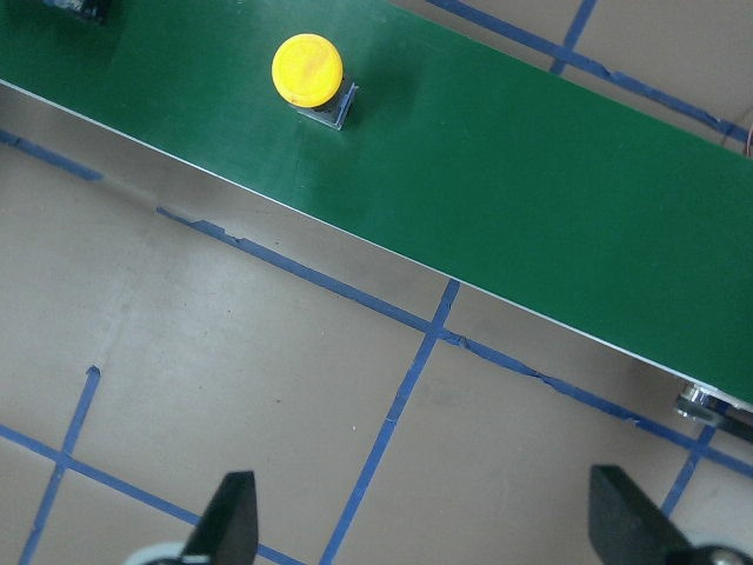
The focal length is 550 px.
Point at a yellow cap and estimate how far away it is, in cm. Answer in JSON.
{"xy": [307, 64], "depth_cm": 31.9}
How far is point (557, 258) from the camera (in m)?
0.37
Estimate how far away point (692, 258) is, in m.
0.36
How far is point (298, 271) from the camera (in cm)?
45.4
